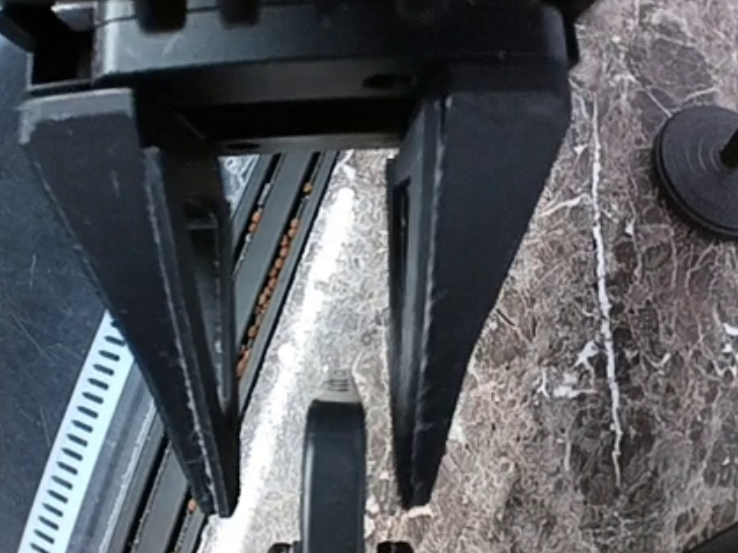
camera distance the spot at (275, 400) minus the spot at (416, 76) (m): 0.299
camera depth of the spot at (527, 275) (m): 0.395
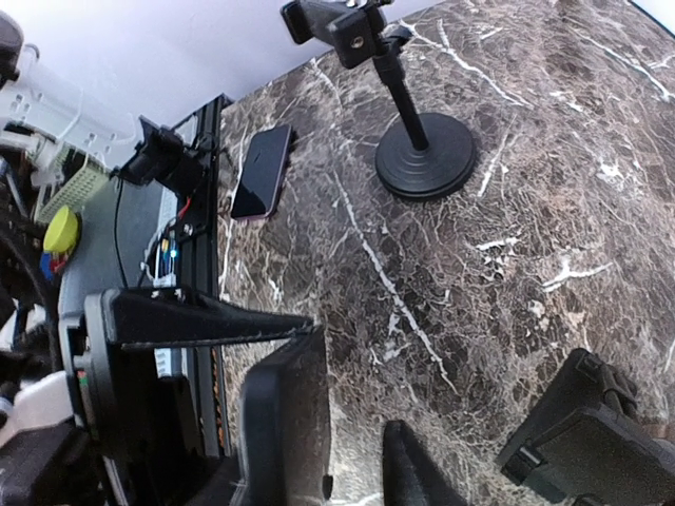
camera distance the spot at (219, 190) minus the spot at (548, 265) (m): 0.237
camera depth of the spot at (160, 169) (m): 0.448
